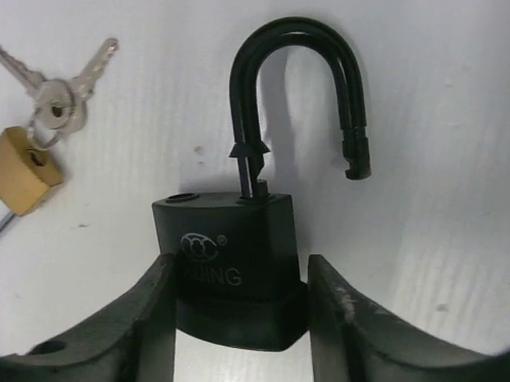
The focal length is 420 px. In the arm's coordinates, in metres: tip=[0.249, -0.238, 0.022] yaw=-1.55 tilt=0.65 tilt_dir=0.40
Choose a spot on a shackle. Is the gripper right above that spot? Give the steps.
Shackle: at (286, 31)
Where the gripper would land: (245, 264)
Offset right in the picture: about 0.014 m
Offset up in the picture: about 0.078 m
Picture right, in the arm's axes = (cos(yaw), sin(yaw)) = (cos(-1.55), sin(-1.55)) = (0.021, -1.000)
Picture up, in the arm's axes = (-sin(yaw), cos(yaw)) = (1.000, 0.021)
Move = offset right * picture right + offset up * picture up = 0.014 * (0.021, -1.000) + 0.078 * (1.000, 0.021) = (0.078, -0.012) m
New position = tip + move = (0.249, -0.238) + (0.078, -0.012) = (0.327, -0.250) m
Distance to move = sqrt(0.078^2 + (-0.012)^2) = 0.079 m
Lined up (within 0.02 m)? 0.079 >= 0.02, so no
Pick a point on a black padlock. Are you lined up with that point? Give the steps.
Black padlock: at (242, 294)
Where the gripper would land: (245, 264)
Offset right in the picture: about 0.004 m
Offset up in the picture: about -0.002 m
Picture right, in the arm's axes = (cos(yaw), sin(yaw)) = (cos(-1.55), sin(-1.55)) = (0.021, -1.000)
Picture up, in the arm's axes = (-sin(yaw), cos(yaw)) = (1.000, 0.021)
Move = offset right * picture right + offset up * picture up = 0.004 * (0.021, -1.000) + (-0.002) * (1.000, 0.021) = (-0.002, -0.004) m
New position = tip + move = (0.249, -0.238) + (-0.002, -0.004) = (0.247, -0.242) m
Distance to move = sqrt((-0.002)^2 + (-0.004)^2) = 0.004 m
Lined up (within 0.02 m)? 0.004 < 0.02, so yes
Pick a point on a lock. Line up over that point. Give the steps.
Lock: at (22, 175)
Where the gripper would land: (245, 264)
Offset right in the picture: about -0.094 m
Offset up in the picture: about 0.028 m
Picture right, in the arm's axes = (cos(yaw), sin(yaw)) = (cos(-1.55), sin(-1.55)) = (0.021, -1.000)
Picture up, in the arm's axes = (-sin(yaw), cos(yaw)) = (1.000, 0.021)
Move = offset right * picture right + offset up * picture up = -0.094 * (0.021, -1.000) + 0.028 * (1.000, 0.021) = (0.026, 0.095) m
New position = tip + move = (0.249, -0.238) + (0.026, 0.095) = (0.275, -0.143) m
Distance to move = sqrt(0.026^2 + 0.095^2) = 0.098 m
Lined up before the move (within 0.02 m)? 0.098 >= 0.02, so no
